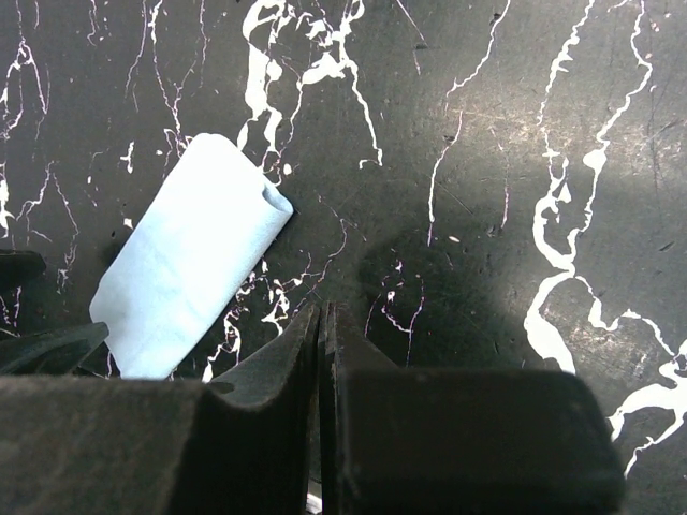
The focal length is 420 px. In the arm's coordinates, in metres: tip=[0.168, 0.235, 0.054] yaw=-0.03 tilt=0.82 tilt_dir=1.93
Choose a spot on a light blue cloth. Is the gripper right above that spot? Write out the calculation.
Light blue cloth: at (216, 215)
Where the gripper would land: (358, 287)
Error right in the image ≈ -0.072 m
Error up in the image ≈ 0.031 m
Image right, in the arm's axes = (cos(yaw), sin(yaw)) = (cos(-0.03), sin(-0.03)) = (1.000, -0.030)
Image up, in the arm's axes = (-sin(yaw), cos(yaw)) = (0.030, 1.000)
Move = error right × image right + error up × image up = -0.072 × (1.000, -0.030) + 0.031 × (0.030, 1.000) = (-0.071, 0.033) m
New position = tip + move = (0.168, 0.235) + (-0.071, 0.033) = (0.097, 0.268) m
Length of the move = √((-0.071)² + 0.033²) = 0.078 m
Lined up (within 0.02 m)? 0.078 ≥ 0.02, so no
